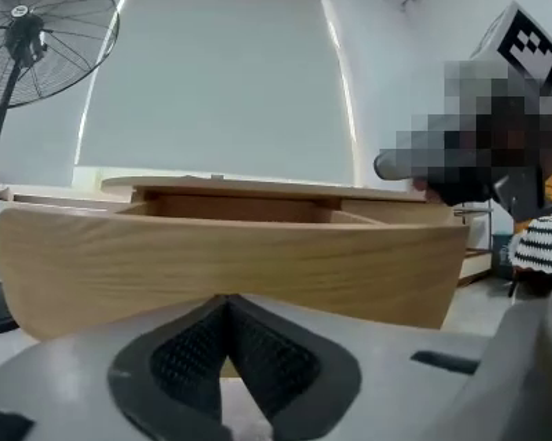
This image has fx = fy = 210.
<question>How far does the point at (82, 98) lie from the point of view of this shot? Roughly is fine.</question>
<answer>~0.76 metres.</answer>
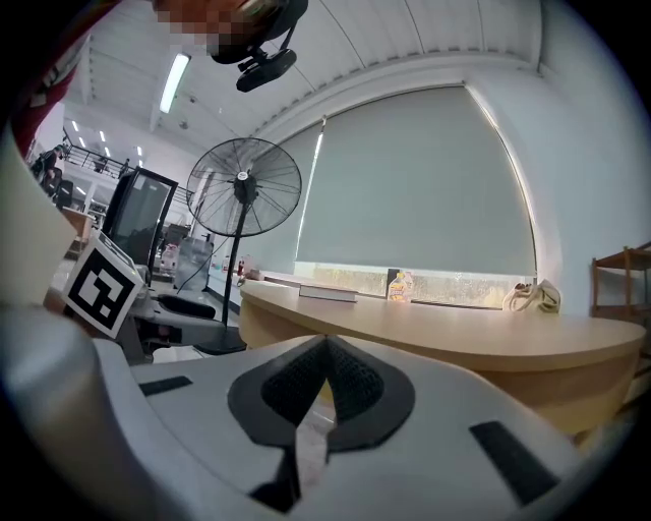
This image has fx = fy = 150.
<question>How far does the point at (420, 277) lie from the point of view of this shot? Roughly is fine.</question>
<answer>~0.93 metres.</answer>
